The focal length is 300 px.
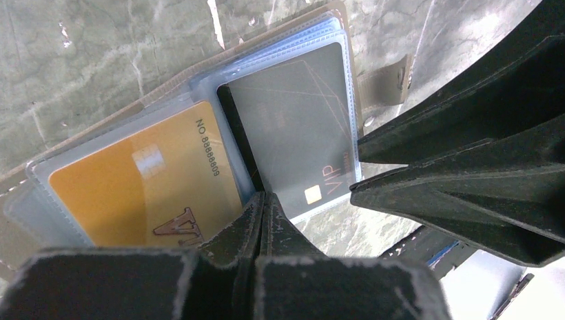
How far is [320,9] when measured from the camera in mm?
134

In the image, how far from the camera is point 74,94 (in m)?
0.095

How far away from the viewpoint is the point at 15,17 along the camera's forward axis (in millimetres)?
81

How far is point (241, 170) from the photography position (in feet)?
0.423

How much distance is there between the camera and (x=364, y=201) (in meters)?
0.140

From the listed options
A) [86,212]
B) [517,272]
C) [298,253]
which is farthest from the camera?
[517,272]

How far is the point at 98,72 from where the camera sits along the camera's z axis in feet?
0.315

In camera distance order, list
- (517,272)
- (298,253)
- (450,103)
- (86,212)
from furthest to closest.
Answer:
(517,272)
(450,103)
(86,212)
(298,253)

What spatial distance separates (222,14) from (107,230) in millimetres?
90

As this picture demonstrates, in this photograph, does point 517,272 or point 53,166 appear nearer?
point 53,166

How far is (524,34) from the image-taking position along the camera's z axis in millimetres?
113

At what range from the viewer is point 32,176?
0.096 meters

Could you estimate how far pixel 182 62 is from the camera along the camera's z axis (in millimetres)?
110

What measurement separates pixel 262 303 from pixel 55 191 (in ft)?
0.321

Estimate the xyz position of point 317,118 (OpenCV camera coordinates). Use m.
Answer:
(0.017, -0.019, 0.139)

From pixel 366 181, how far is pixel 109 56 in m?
0.114

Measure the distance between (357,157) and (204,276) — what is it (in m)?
0.136

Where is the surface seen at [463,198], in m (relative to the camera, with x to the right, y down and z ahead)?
(0.073, 0.015, 0.119)

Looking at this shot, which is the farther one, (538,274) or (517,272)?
(538,274)

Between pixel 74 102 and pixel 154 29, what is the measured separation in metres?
0.036

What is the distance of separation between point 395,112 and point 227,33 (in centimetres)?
12.5

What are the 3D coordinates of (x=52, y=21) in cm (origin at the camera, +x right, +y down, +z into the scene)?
(-6.7, -4.1, 8.5)
